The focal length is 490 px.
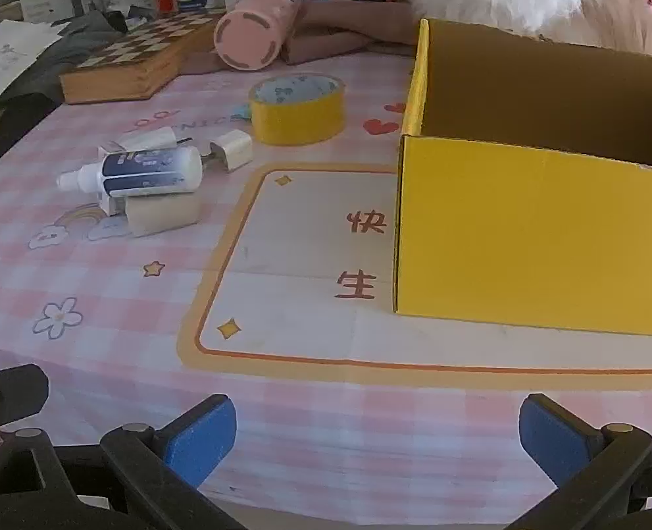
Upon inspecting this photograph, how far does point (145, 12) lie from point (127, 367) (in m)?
0.805

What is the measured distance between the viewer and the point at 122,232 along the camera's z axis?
0.365m

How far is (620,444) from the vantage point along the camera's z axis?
77 millimetres

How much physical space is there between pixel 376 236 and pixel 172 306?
0.146m

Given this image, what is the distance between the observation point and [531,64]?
14.02 inches

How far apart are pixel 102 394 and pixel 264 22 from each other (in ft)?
1.500

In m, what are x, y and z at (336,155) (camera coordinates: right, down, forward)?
(0.008, -0.096, 0.425)

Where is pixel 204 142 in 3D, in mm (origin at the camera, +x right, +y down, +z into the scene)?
(-120, -119, 459)

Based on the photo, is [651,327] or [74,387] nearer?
[651,327]

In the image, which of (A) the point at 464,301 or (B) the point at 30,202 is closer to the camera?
(A) the point at 464,301

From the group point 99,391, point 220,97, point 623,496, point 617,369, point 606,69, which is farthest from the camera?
point 220,97

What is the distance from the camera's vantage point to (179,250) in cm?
34.4

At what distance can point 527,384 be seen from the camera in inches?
9.58

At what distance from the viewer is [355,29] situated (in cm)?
61.3

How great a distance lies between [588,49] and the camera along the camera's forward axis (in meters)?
0.333

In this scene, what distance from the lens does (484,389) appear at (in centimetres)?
24.5

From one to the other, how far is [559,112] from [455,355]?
253mm

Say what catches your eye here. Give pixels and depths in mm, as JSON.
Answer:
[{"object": "yellow box", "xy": [588, 233], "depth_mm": 216}]
